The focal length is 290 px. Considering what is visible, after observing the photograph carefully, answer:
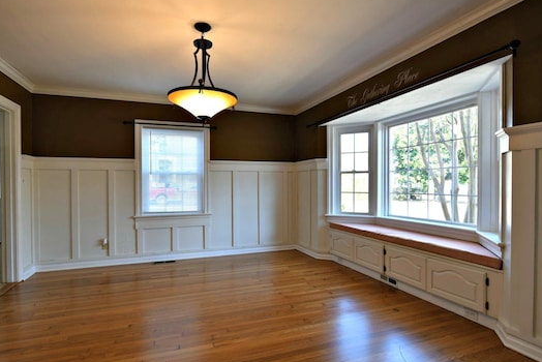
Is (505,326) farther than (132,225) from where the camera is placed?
No

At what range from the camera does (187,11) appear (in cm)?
242

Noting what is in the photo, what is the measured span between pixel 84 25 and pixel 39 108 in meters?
2.35

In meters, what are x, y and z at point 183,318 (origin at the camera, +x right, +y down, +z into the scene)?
(-0.81, 1.28, 2.69)

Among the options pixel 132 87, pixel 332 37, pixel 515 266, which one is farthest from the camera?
pixel 132 87

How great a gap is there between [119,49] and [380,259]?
3813 millimetres

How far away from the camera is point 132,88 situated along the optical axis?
428 centimetres

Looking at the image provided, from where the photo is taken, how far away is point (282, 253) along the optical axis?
16.9ft

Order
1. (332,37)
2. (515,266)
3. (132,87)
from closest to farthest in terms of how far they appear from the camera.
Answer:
1. (515,266)
2. (332,37)
3. (132,87)

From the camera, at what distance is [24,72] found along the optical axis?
3.66m

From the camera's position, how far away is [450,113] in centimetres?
349

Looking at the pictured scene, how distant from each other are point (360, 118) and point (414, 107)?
0.75 meters

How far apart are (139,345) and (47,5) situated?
9.02 ft

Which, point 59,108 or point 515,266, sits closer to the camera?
point 515,266

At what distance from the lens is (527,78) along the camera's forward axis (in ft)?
7.14

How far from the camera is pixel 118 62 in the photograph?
3409 millimetres

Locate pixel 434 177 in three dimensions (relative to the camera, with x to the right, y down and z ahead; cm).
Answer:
(201, -4, 366)

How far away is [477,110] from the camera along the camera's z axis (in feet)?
10.3

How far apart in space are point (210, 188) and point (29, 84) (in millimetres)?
2877

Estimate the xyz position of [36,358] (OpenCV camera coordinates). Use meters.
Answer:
(-1.67, 1.27, 2.03)

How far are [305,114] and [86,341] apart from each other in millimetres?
4415

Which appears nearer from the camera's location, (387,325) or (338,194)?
(387,325)

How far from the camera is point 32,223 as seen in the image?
13.2 feet
